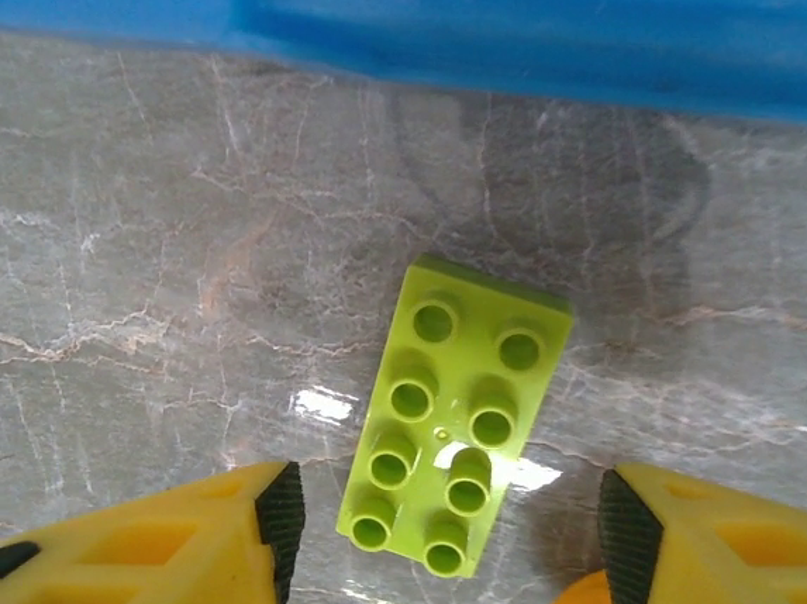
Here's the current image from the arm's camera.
**Question:** How far off is the lime green lego seen at x=454, y=416 from whoever took this picture (mm)? Answer in JSON.
**Answer:** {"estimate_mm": 107}

**Question:** What gripper opening do I need for the lime green lego seen at x=454, y=416 (mm)? Answer in JSON.
**Answer:** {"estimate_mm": 31}

